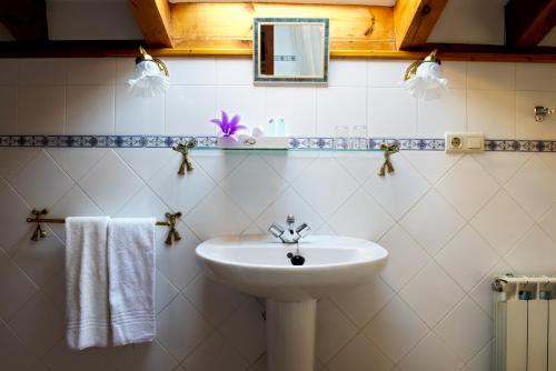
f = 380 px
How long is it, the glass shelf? 0.76 meters
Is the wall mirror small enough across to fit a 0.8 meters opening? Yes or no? yes
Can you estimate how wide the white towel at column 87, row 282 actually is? 0.16 meters
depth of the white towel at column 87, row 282 1.45 meters
